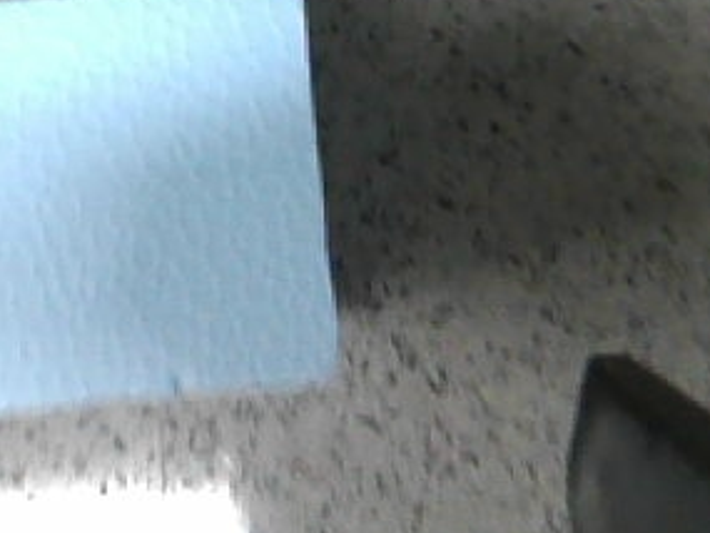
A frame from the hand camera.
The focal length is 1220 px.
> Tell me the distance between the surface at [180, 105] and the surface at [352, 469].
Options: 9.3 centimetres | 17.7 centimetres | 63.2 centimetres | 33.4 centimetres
9.3 centimetres
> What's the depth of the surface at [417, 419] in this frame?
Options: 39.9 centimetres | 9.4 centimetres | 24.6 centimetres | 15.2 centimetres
24.6 centimetres
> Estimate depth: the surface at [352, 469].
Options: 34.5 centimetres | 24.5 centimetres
24.5 centimetres
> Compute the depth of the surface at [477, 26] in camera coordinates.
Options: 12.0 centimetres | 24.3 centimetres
24.3 centimetres
